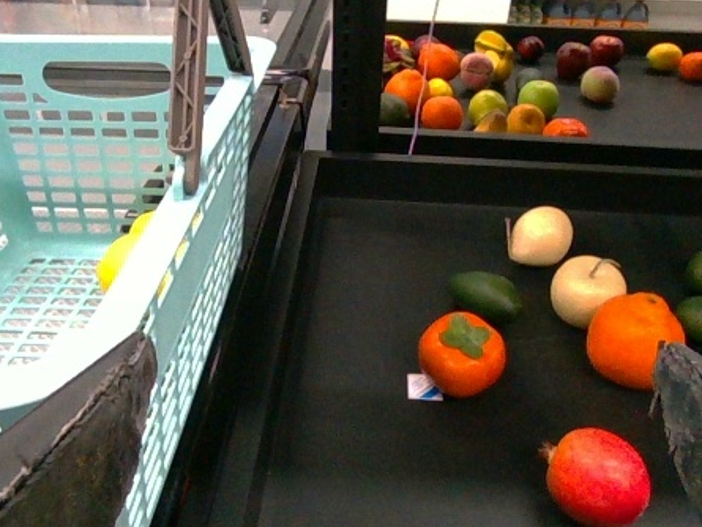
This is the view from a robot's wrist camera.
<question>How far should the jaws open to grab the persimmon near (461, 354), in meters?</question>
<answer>Something like 0.081 meters.</answer>
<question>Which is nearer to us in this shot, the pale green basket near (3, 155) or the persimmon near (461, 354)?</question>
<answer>The pale green basket, it seems.</answer>
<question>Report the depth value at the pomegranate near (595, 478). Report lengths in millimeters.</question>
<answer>The camera is 489 millimeters from the pomegranate near (595, 478).</answer>
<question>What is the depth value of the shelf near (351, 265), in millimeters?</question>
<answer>I'd say 832 millimeters.</answer>
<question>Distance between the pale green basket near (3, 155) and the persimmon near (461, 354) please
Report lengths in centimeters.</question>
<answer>Close to 45.0 centimeters.</answer>
